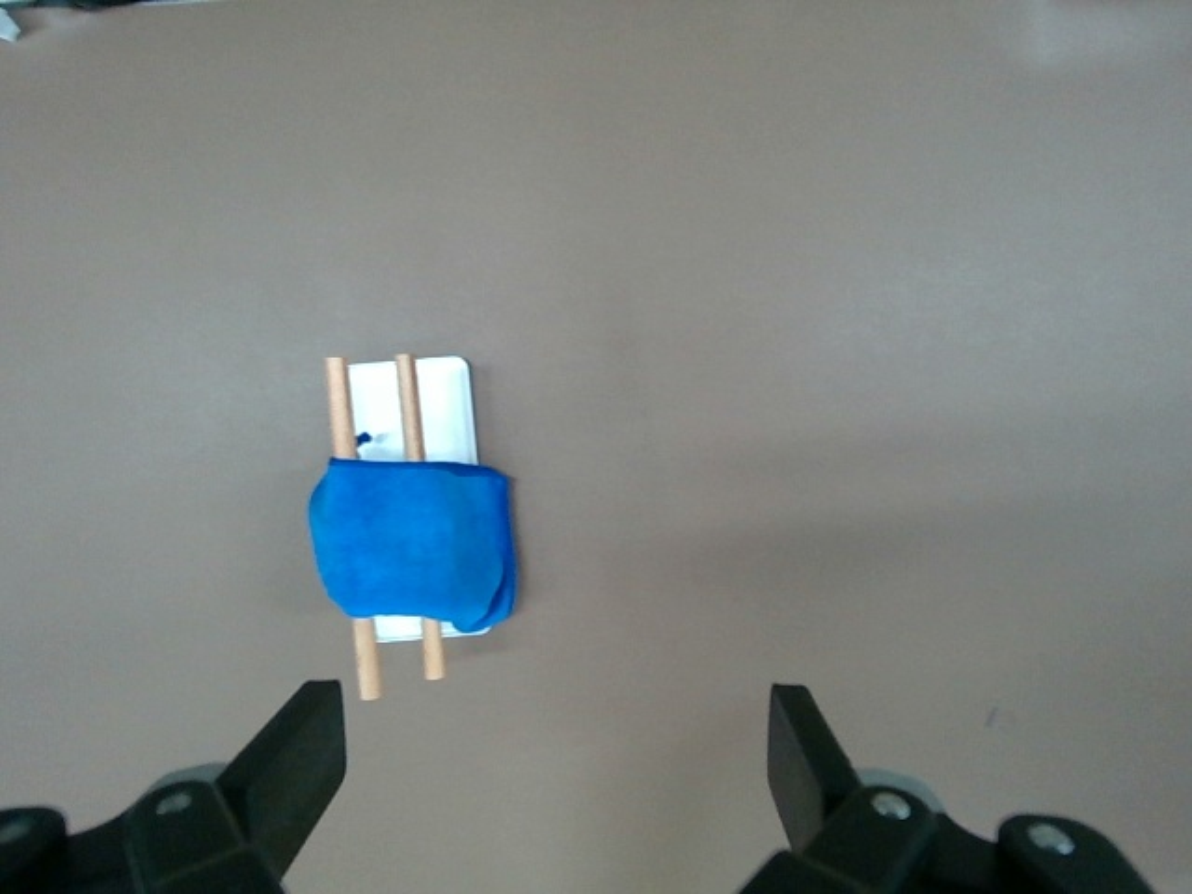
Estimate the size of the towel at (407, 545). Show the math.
Physical size ≈ 15.5 cm
Edges: (314, 542), (513, 549)
Size in pixels = √((513 − 314)² + (549 − 542)²) = 199 px
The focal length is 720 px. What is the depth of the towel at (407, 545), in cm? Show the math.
Distance from the camera = focal length × physical size / size in pixels = 720 × 15.5 / 199 = 56.1 cm
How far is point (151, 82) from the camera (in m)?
0.598
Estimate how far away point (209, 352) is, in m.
0.614
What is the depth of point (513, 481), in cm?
63.1
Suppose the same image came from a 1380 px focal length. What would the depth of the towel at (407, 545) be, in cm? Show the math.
Distance from the camera = focal length × physical size / size in pixels = 1380 × 15.5 / 199 = 107.5 cm
